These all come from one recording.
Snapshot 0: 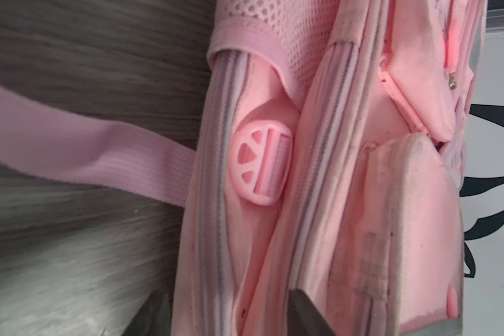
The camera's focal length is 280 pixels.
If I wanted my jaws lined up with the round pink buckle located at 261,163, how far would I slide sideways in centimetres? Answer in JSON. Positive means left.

{"left_cm": -1.4}

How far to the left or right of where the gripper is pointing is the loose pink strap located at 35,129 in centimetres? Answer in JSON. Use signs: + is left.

{"left_cm": 6.1}

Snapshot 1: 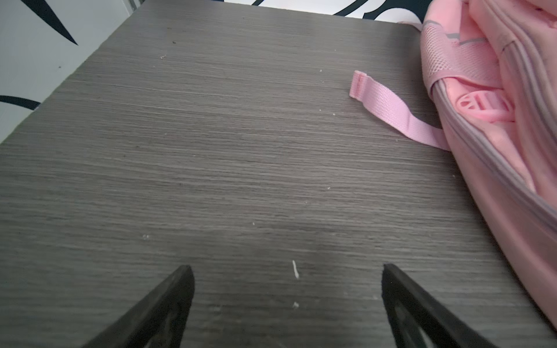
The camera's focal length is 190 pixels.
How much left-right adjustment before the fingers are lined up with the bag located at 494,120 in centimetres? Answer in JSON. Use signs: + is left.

{"left_cm": -17.3}

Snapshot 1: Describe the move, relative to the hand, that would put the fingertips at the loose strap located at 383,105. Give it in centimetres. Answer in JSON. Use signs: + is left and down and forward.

{"left_cm": -10.2, "down_cm": -5.2, "forward_cm": 13.9}

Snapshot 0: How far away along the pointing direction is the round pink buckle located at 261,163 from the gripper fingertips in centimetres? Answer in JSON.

{"result_cm": 2.5}

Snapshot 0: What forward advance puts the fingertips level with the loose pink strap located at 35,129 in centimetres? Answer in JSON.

{"result_cm": 2.3}

